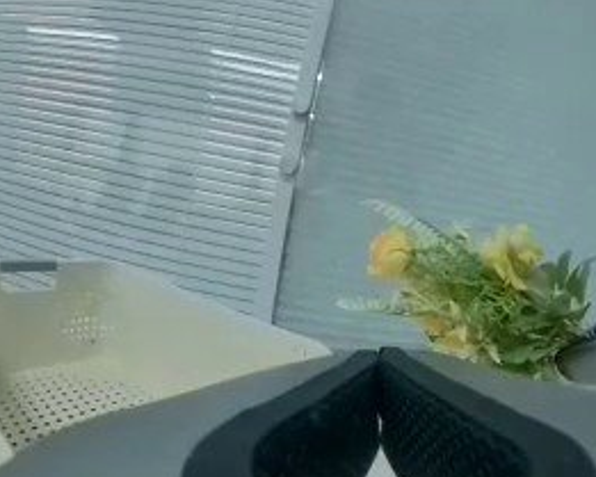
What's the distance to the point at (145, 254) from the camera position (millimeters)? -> 638
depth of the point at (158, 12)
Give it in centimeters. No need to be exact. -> 59
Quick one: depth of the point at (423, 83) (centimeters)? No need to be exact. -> 58
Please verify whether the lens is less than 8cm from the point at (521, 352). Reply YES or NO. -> NO
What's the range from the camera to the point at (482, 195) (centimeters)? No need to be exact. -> 60
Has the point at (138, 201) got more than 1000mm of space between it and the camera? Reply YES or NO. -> NO
